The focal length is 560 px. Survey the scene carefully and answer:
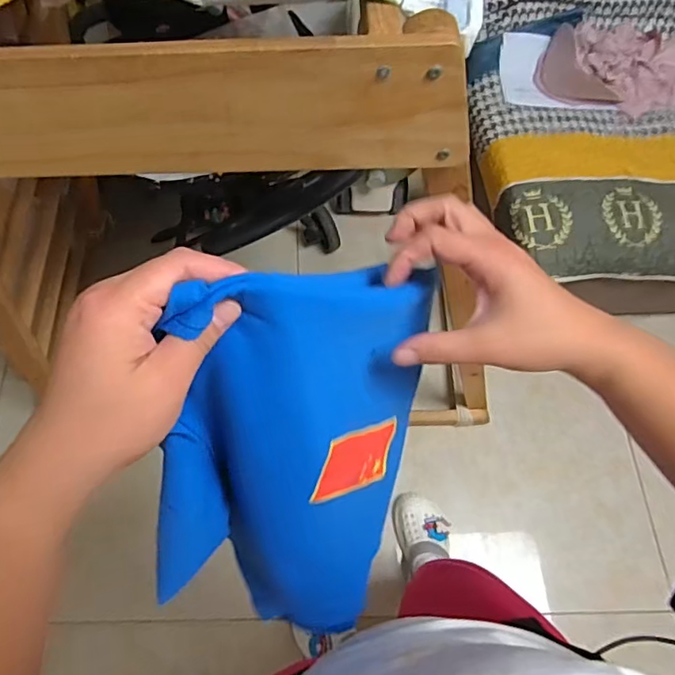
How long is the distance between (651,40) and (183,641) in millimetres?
1881

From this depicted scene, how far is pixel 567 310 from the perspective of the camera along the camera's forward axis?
0.324 m

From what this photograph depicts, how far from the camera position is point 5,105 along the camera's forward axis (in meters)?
0.463

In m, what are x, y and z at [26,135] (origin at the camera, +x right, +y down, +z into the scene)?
(-0.293, -0.191, 0.497)

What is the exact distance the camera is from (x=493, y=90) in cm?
138.9

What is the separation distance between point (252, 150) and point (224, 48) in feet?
0.377

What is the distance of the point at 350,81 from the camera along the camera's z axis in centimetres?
45.5

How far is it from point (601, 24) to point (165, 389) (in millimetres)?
1648

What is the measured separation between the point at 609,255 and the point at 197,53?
107.6 centimetres

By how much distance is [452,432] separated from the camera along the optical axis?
1.497m

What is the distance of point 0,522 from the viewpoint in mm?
225

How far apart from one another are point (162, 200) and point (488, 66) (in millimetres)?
955

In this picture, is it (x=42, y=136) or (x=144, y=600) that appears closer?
(x=42, y=136)

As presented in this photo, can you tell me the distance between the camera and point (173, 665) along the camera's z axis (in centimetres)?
127.7

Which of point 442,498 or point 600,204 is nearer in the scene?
point 600,204

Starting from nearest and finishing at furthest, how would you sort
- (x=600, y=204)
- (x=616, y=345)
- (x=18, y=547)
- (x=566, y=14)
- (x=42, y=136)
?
(x=18, y=547)
(x=616, y=345)
(x=42, y=136)
(x=600, y=204)
(x=566, y=14)

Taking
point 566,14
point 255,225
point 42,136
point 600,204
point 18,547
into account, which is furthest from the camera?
point 566,14

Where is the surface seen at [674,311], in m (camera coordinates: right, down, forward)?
(0.880, -0.075, 1.530)

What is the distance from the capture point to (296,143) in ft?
1.715

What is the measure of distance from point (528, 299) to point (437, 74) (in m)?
0.230

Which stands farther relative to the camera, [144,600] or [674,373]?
[144,600]

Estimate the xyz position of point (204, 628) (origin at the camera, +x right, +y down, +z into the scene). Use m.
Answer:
(-0.307, 0.654, 1.300)

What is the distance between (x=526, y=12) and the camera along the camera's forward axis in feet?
4.596
